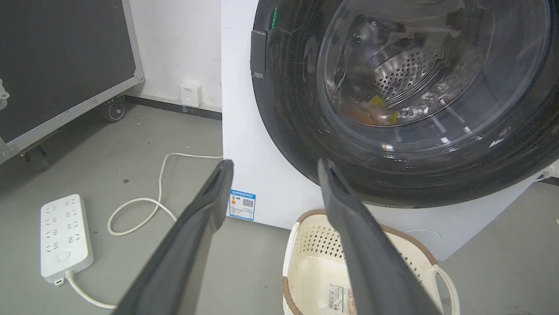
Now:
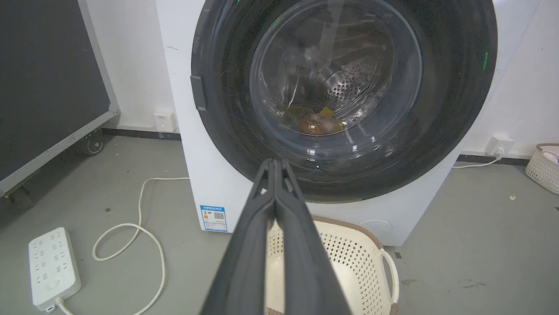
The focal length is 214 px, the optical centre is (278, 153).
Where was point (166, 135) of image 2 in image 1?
[190, 110]
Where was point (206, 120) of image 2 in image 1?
[259, 90]
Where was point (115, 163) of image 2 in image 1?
[136, 133]
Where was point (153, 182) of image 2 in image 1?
[174, 157]
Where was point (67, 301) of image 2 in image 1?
[77, 276]
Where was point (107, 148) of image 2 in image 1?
[129, 117]
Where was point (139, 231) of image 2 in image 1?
[158, 208]
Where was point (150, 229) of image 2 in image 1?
[169, 207]
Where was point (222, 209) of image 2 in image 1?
[254, 196]
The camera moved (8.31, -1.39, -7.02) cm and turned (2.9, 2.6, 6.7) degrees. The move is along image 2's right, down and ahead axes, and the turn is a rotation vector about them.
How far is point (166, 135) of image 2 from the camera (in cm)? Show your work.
In image 1: (190, 110)
Lens distortion: small
Without the rotation = (190, 110) rotated by (-2.9, -2.6, -6.7) degrees = (175, 132)
Disparity in x = 175 − 166 = 9 px, too small to triangulate
Estimated depth ≈ 113.5 cm
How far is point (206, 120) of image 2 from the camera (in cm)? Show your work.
In image 1: (259, 90)
Lens distortion: small
Without the rotation = (259, 90) rotated by (-2.9, -2.6, -6.7) degrees = (243, 104)
Disparity in x = 243 − 206 = 37 px
Pixels from centre = 243 − 278 = -35 px
Depth = (focal length × move right − pixels from centre × move ahead) / disparity = (214 × 8.31 − (-35) × (-7.02)) / 37 = (1778.34 − 245.7) / 37 = 1532.64 / 37 = 41.4 cm
